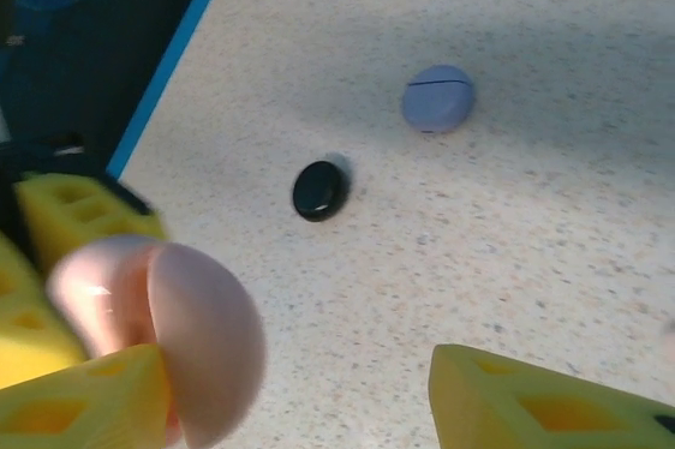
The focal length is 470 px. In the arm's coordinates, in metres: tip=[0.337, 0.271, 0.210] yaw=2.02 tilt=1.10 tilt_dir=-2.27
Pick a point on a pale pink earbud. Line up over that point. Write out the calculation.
Pale pink earbud: pixel (126, 289)
Spot straight below the gripper: (558, 410)
Error right in the picture ~ -0.018 m
Error up in the picture ~ 0.013 m
Picture right, in the arm's axes = (cos(yaw), sin(yaw)) = (cos(2.02), sin(2.02)) = (-0.434, 0.901)
Picture up, in the arm's axes = (-sin(yaw), cos(yaw)) = (-0.901, -0.434)
Move = error right * picture right + error up * picture up = -0.018 * (-0.434, 0.901) + 0.013 * (-0.901, -0.434) = (-0.004, -0.022) m
Target = tip + move = (0.337, 0.271) + (-0.004, -0.022) = (0.333, 0.249) m
Distance to move = sqrt((-0.004)**2 + (-0.022)**2) = 0.022 m
Lined up to begin with (within 0.02 m)? 0.022 >= 0.02, so no
